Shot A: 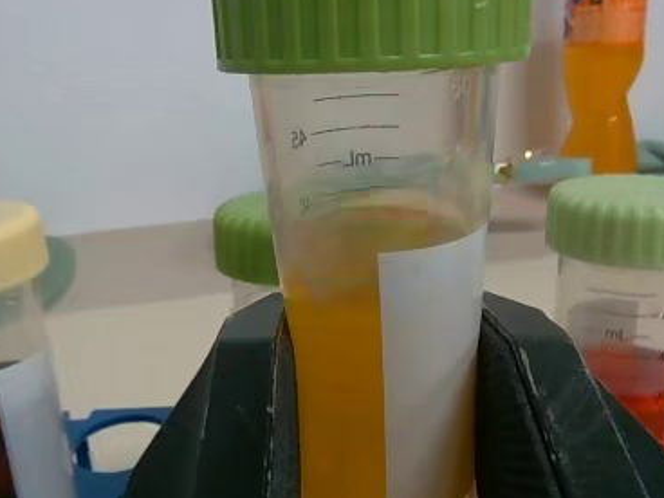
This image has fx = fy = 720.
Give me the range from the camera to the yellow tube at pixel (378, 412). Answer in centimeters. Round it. 8
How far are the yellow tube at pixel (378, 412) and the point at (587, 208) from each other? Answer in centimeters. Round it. 8
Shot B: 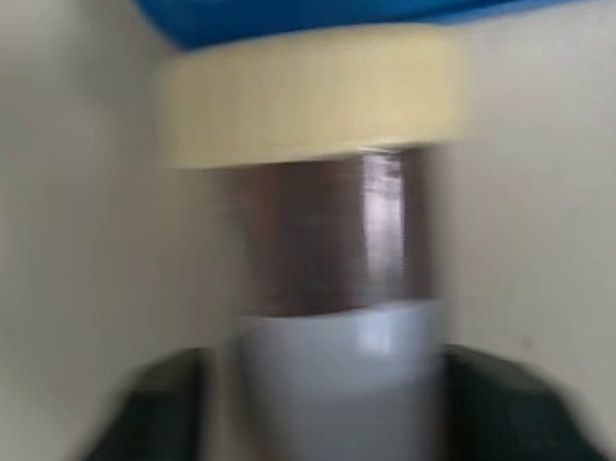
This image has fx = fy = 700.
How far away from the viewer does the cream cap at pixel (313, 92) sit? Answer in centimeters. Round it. 8
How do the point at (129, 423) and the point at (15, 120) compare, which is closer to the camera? point at (129, 423)
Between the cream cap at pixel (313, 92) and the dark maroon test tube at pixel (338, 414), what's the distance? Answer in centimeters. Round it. 4
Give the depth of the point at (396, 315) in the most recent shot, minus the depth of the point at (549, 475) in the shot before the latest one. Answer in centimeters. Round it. 2
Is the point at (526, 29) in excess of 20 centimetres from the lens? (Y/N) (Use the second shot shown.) N
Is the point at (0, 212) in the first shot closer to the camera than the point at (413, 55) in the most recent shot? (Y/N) N
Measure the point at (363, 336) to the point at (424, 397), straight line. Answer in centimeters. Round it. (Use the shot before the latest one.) 1
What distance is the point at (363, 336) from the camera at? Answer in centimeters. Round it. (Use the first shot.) 8
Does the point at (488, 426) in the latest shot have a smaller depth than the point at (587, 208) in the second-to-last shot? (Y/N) Y
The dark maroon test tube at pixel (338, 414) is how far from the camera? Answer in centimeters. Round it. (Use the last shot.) 8
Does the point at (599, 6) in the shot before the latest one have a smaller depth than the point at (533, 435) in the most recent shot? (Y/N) N
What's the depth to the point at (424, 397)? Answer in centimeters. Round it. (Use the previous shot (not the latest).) 8
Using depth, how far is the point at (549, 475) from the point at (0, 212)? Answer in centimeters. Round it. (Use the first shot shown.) 13
